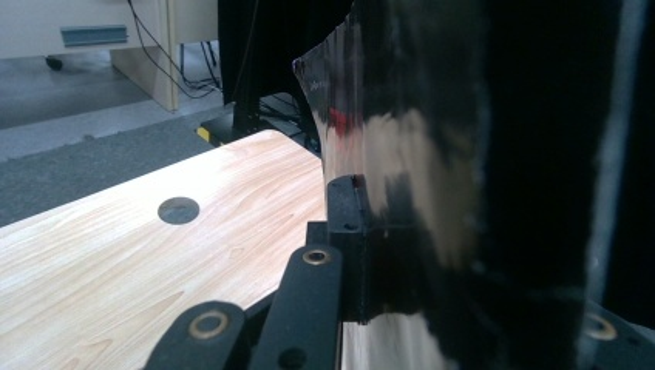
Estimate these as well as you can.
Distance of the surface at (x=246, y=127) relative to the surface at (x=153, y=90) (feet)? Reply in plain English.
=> Approximately 1.8ft.
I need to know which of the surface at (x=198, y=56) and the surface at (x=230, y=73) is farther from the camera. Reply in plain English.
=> The surface at (x=198, y=56) is deeper.
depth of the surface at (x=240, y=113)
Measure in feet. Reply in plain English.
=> I'd say 5.1ft.
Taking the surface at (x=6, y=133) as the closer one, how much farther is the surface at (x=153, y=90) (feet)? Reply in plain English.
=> Approximately 1.3ft.
